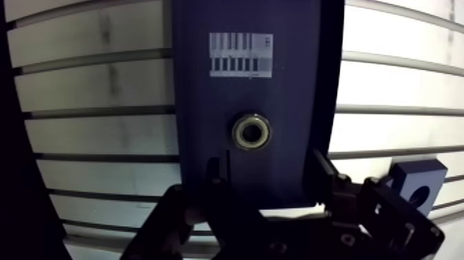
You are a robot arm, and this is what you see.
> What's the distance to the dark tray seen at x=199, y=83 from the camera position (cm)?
Roughly 21 cm
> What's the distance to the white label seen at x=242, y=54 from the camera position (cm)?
Roughly 20 cm
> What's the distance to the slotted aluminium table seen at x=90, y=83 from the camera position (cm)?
Roughly 22 cm
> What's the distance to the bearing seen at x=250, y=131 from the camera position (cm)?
Roughly 23 cm
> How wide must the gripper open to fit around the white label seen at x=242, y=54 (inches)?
Roughly 2 in
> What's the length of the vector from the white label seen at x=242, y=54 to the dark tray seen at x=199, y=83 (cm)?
Roughly 4 cm
